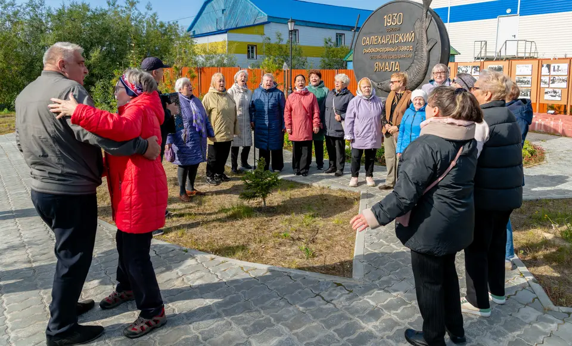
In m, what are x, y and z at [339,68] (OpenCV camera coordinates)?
(4.78, -9.27, 39.19)

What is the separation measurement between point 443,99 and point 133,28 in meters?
29.4

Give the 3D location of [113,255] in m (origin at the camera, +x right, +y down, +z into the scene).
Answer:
(-1.87, 0.89, 4.78)

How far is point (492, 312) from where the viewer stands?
352cm

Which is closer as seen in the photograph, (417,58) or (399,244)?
(399,244)

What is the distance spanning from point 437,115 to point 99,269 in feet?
11.5

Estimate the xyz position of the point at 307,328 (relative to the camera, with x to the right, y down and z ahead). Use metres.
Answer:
(0.16, 1.16, 3.29)

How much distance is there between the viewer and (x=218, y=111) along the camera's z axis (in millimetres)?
7602

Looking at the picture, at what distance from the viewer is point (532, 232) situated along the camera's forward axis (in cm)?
532

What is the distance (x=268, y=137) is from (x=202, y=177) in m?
1.47

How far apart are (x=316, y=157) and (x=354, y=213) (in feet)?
10.0

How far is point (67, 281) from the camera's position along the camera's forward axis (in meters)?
3.05

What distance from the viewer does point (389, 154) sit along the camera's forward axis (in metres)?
7.25

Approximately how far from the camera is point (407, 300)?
3.71 m

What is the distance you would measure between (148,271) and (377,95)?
6328mm

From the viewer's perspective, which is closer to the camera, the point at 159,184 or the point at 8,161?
the point at 159,184

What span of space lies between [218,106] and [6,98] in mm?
11870

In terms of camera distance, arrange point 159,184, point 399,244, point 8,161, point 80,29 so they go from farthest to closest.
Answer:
1. point 80,29
2. point 8,161
3. point 399,244
4. point 159,184

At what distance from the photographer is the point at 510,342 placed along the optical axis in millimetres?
3117

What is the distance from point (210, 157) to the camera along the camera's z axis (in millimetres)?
7852

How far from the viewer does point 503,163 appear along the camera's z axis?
325 cm

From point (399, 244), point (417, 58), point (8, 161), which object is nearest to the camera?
point (399, 244)

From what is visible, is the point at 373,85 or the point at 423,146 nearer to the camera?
the point at 423,146
